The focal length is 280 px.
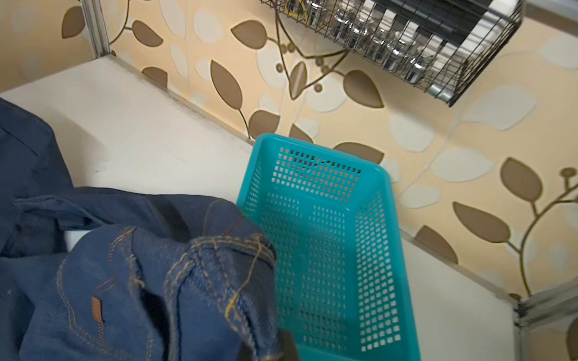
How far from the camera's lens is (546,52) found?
0.394m

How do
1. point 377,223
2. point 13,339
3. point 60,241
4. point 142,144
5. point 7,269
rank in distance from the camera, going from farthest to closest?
point 142,144
point 377,223
point 60,241
point 7,269
point 13,339

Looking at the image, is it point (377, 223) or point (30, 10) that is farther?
point (30, 10)

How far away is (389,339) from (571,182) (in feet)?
1.157

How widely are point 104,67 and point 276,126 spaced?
1.613 feet

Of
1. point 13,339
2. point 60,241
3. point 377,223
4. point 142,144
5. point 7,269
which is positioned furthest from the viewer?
point 142,144

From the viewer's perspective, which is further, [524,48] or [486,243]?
[486,243]

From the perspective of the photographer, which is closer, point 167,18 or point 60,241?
point 60,241

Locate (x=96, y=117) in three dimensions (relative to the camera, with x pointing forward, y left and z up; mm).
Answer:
(586, 424, 129)

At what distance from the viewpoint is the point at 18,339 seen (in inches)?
10.97

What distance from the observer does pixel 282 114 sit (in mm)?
623

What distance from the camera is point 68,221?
384 mm

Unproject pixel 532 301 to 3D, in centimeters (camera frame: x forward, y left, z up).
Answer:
(57.7, -46.0, -21.8)

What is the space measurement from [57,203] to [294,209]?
0.391m

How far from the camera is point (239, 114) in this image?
679 millimetres

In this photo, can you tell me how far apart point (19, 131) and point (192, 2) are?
0.398m

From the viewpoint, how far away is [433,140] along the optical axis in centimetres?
51.4

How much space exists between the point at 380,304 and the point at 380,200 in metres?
0.173

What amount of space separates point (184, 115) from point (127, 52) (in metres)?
0.281

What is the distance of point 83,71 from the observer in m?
0.671

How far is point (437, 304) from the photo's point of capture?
0.520 m

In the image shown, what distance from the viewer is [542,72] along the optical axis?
407 mm

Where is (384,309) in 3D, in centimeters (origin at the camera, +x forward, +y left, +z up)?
(40.9, -13.3, -17.3)
